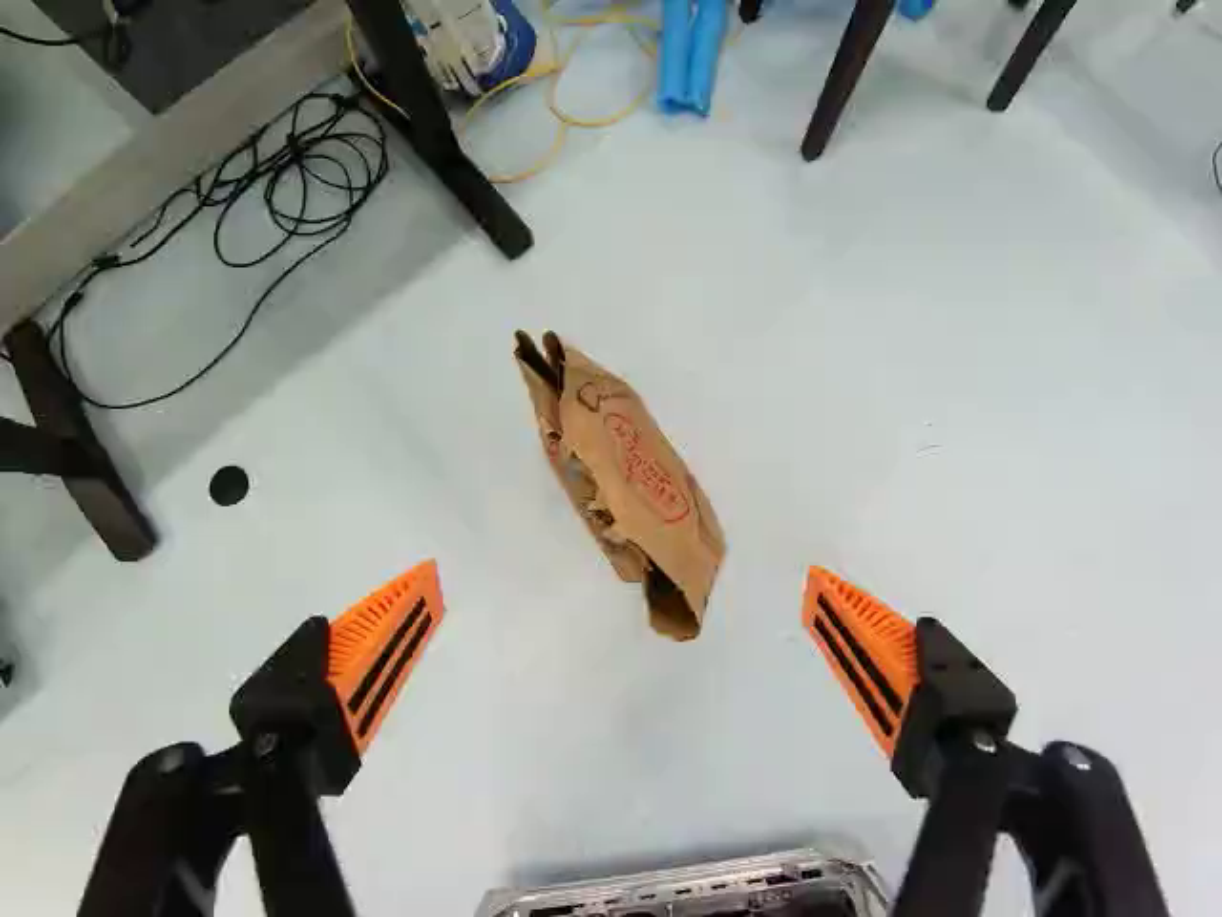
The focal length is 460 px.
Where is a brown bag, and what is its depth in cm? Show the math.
Location: (631, 486)
Endpoints: (546, 354), (706, 604)
Apparent size = √((706 − 546)² + (604 − 354)²) = 297 px
Real size ≈ 33.1 cm
Distance = focal length × real size ÷ apparent size = 460 × 33.1 ÷ 297 = 51.3 cm
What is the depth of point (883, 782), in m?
0.701
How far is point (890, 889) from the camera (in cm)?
66.8
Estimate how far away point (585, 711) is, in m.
0.733
